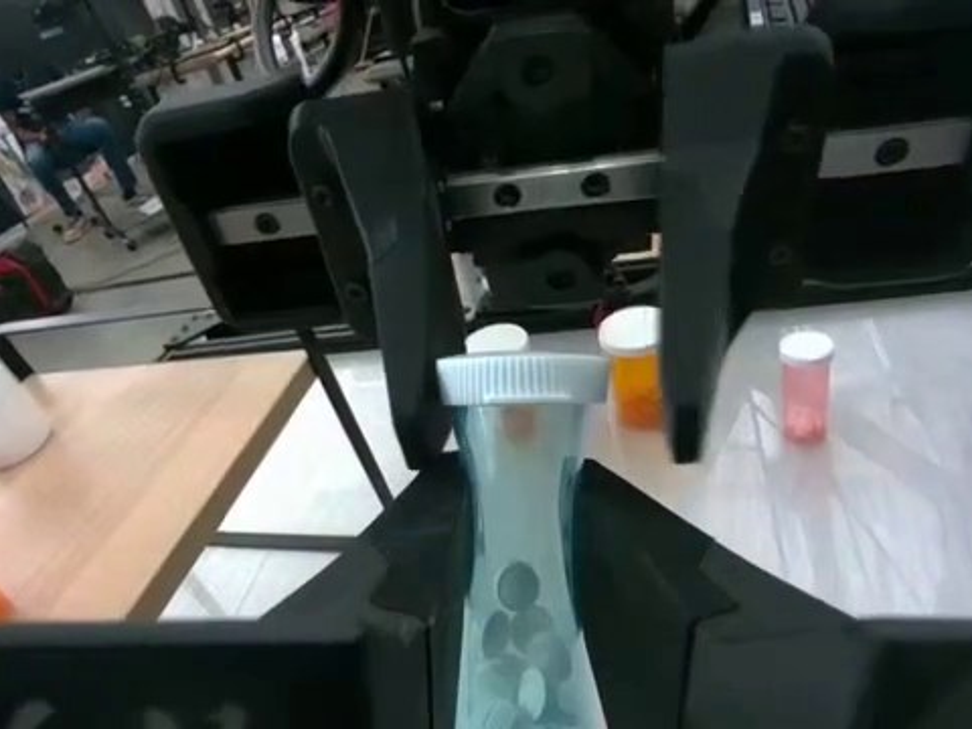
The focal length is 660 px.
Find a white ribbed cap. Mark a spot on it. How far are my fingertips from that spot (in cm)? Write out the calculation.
Where the fingertips would meet: pixel (518, 485), depth ≈ 11.0 cm
White ribbed cap: pixel (529, 377), depth ≈ 9.6 cm
Forward = object depth − fingertip depth = 9.6 − 11.0 = -1.4 cm
Right of the fingertips ≈ 0.0 cm
Down from the fingertips ≈ -1.8 cm
Total distance = √(forward² + right² + down²) = √((-1.4)² + 0.0² + (-1.8)²) = 2.3 cm
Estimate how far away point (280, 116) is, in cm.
14.7
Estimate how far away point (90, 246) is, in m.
4.131
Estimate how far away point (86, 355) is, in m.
2.840
